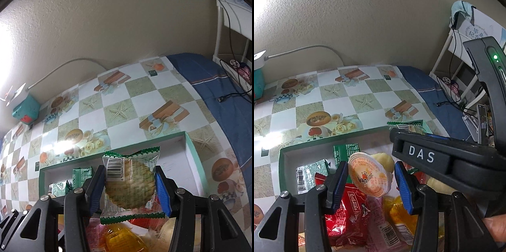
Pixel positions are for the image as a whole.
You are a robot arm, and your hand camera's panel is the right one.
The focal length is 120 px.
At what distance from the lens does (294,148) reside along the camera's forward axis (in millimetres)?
159

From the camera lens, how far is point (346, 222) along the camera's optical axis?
89mm

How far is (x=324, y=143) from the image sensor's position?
184mm

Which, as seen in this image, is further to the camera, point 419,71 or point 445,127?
point 419,71

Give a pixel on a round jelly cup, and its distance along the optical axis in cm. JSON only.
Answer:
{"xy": [369, 175], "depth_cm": 10.1}

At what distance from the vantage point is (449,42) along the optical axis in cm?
39.8

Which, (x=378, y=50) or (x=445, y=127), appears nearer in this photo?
(x=445, y=127)

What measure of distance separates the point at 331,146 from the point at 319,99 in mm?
133

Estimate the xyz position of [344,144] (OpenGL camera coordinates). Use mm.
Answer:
(-60, -31, -202)

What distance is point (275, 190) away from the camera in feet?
0.413

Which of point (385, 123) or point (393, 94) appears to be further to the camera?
point (393, 94)

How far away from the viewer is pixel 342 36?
11.15 inches

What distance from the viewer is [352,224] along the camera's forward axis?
9.2 cm

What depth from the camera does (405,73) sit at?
1.471 feet

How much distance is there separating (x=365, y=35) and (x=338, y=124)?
0.979 feet

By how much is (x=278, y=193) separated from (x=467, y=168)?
0.236m

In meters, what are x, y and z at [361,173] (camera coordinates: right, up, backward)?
(-0.016, -0.043, -0.105)
